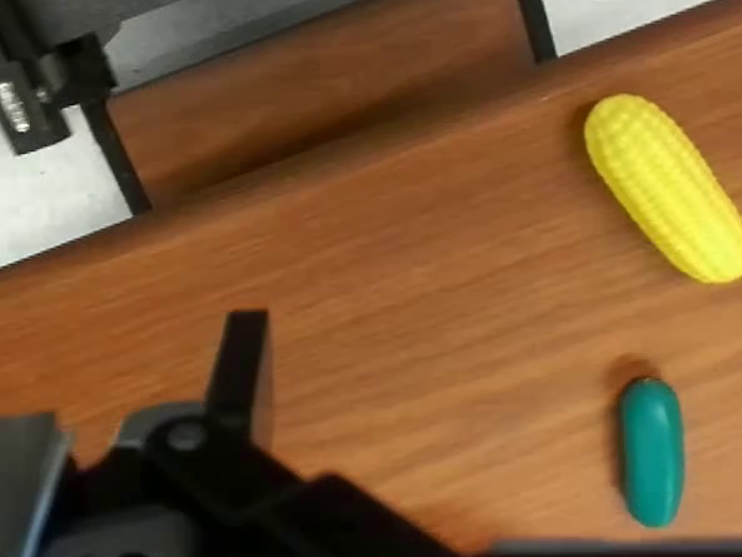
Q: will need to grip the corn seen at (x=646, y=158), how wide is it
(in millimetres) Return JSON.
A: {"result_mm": 33}
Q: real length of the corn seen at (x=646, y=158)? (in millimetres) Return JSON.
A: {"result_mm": 89}
